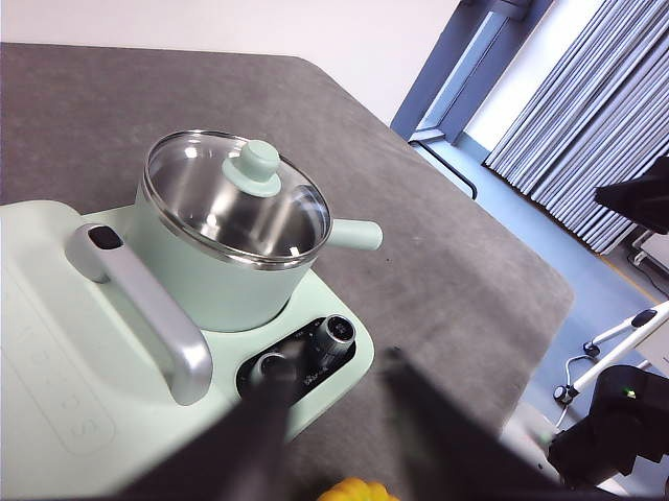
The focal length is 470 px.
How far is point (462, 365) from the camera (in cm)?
59.0
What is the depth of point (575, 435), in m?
0.519
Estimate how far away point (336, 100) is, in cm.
101.1
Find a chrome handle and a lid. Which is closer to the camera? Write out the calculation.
Chrome handle: pixel (96, 251), depth ≈ 30.9 cm
Lid: pixel (224, 190), depth ≈ 37.1 cm
Compare the depths: 30.9 < 37.1
Closer to the camera: chrome handle
